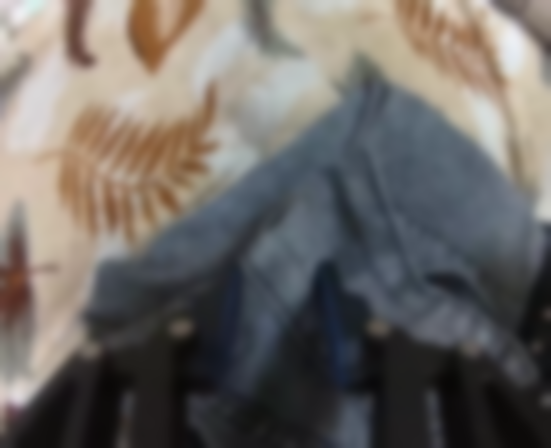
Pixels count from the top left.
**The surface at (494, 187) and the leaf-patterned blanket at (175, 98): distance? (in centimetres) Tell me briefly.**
About 25.8 cm apart.

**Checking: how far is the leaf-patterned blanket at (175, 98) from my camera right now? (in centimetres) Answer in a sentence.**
It's 22.6 cm away.

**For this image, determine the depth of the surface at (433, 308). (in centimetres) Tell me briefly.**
Looks like 13.4 cm.

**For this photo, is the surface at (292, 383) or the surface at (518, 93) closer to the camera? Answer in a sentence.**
It's the surface at (292, 383).

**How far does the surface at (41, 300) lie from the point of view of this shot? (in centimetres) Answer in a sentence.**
That's 19.5 cm.

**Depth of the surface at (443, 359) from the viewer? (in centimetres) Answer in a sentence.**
It's 6.8 cm away.

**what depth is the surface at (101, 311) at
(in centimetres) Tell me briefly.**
Estimated at 16.6 cm.

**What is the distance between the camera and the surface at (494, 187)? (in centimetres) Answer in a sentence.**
Its depth is about 18.0 cm.

